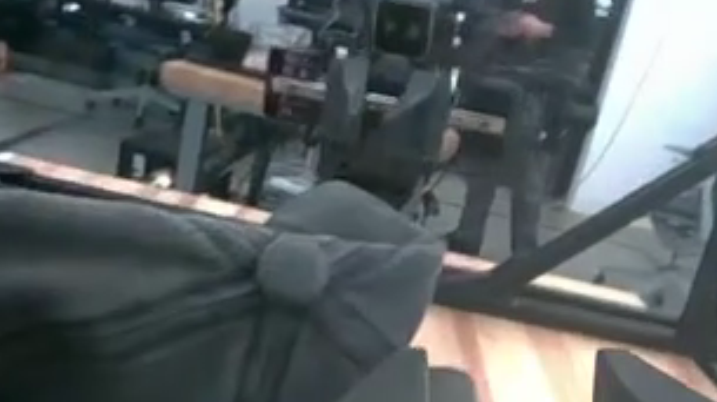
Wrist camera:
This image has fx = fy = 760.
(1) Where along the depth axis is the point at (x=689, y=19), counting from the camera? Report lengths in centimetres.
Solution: That's 408.8 centimetres.
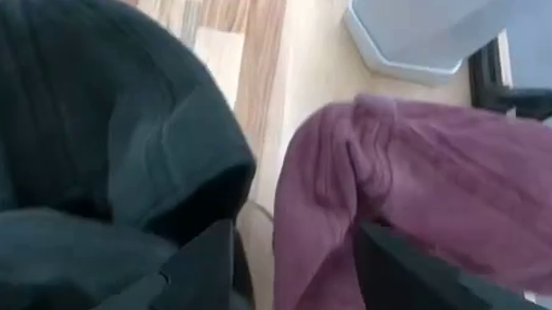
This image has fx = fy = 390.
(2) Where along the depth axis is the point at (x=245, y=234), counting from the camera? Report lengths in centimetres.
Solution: That's 30.9 centimetres.
